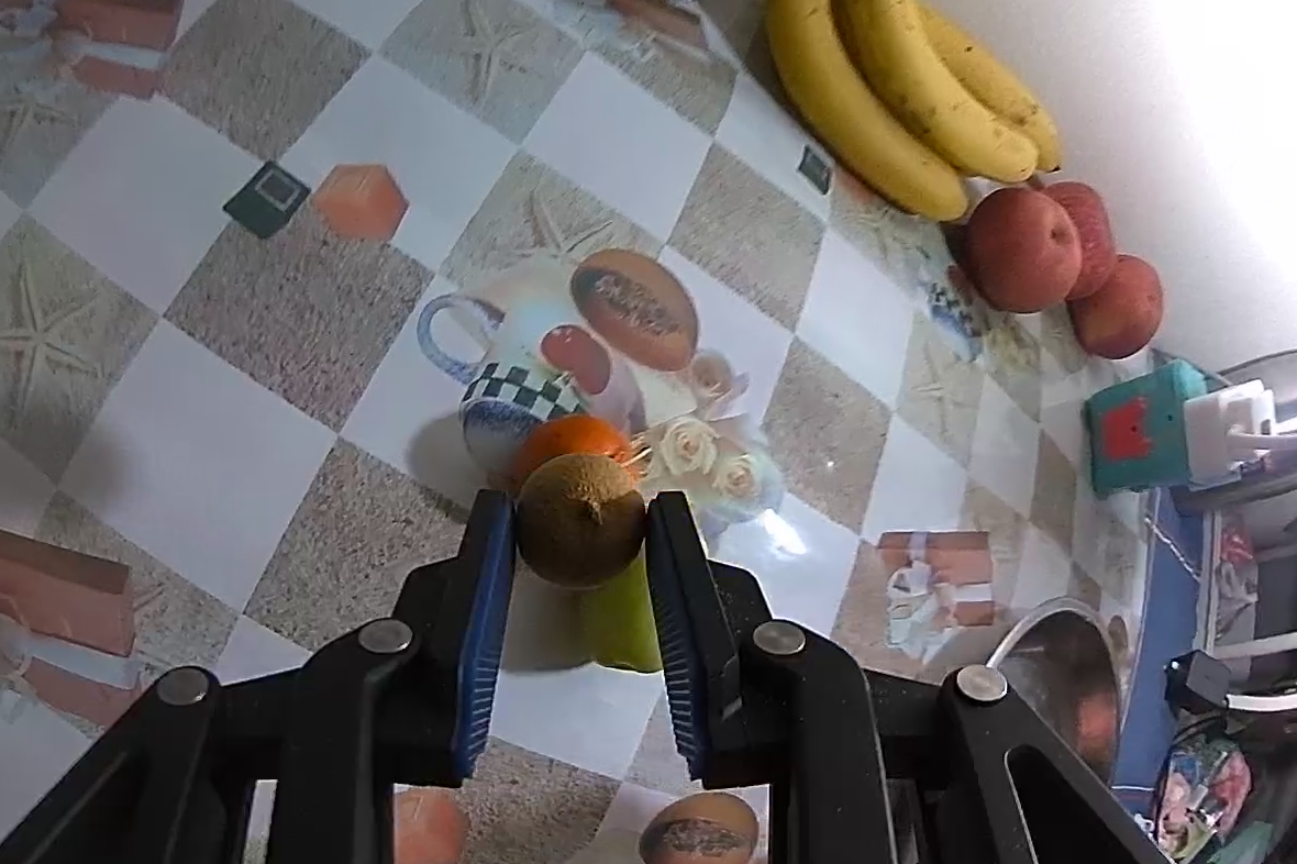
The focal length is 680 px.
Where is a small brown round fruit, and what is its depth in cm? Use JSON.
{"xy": [582, 511], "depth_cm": 11.6}
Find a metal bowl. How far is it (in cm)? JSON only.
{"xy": [1057, 665], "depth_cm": 28.9}
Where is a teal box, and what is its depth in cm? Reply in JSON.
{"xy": [1138, 442], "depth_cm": 33.2}
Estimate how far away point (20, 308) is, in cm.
16.0
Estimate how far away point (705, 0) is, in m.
0.328
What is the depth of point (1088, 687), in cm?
28.3
